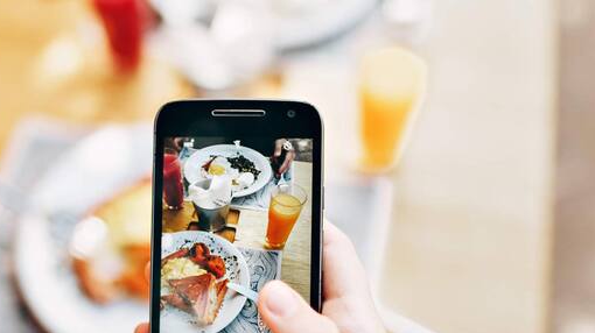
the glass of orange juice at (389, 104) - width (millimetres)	59
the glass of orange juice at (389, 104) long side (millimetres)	129
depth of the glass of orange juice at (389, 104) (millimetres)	986
